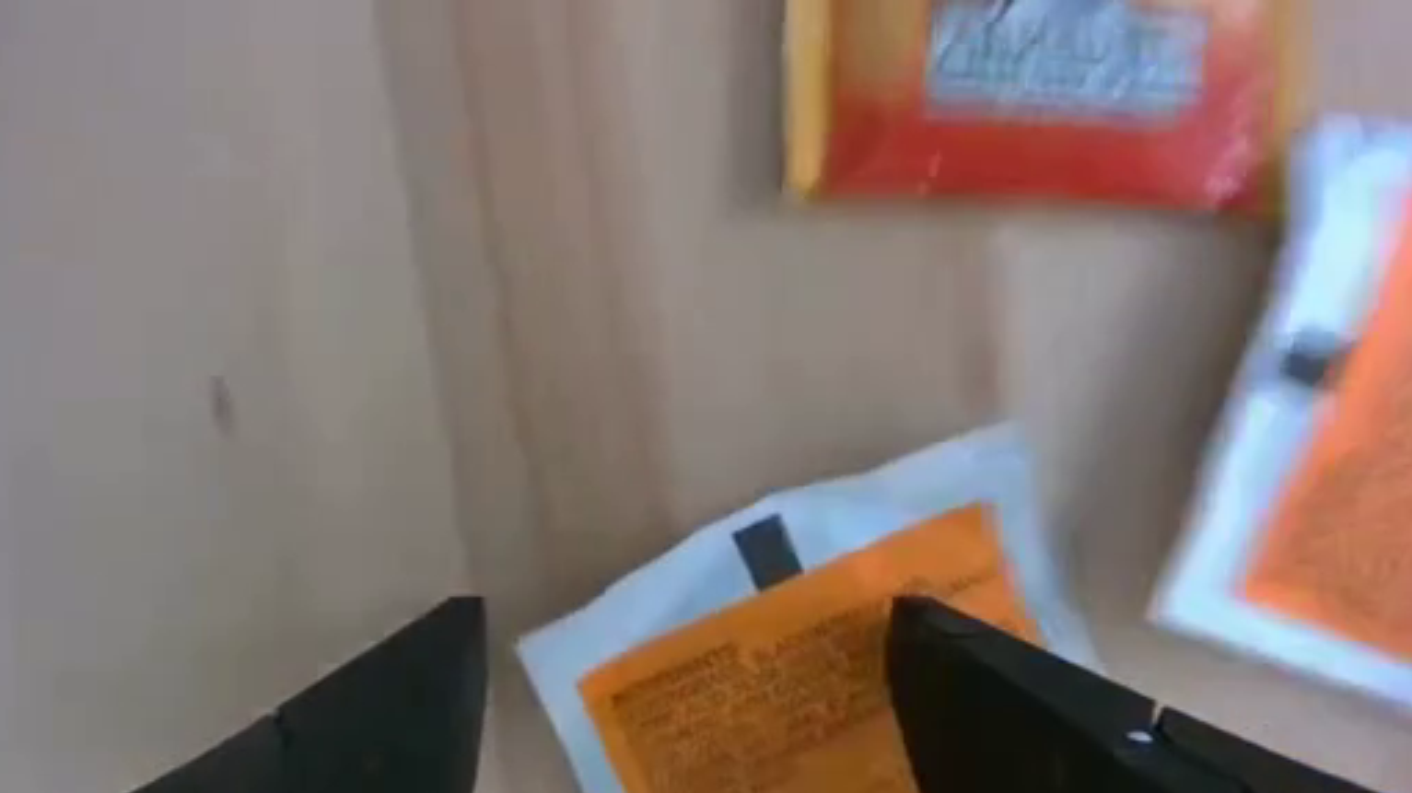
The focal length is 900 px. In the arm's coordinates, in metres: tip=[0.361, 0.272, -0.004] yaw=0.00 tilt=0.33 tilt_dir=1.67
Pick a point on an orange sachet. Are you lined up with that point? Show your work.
Orange sachet: pixel (808, 761)
Where the gripper would land: (709, 649)
Gap right in the picture: about 0.012 m
Gap up in the picture: about -0.012 m
Picture right, in the arm's axes = (cos(yaw), sin(yaw)) = (cos(0.00), sin(0.00)) = (1.000, 0.000)
Picture up, in the arm's axes = (-sin(yaw), cos(yaw)) = (0.000, 1.000)
Move = gap right * picture right + gap up * picture up = 0.012 * (1.000, 0.000) + (-0.012) * (0.000, 1.000) = (0.012, -0.012) m
Target = tip + move = (0.361, 0.272) + (0.012, -0.012) = (0.373, 0.260) m
Length of the move = sqrt(0.012^2 + (-0.012)^2) = 0.017 m
Lined up (within 0.02 m)? 0.017 < 0.02, so yes
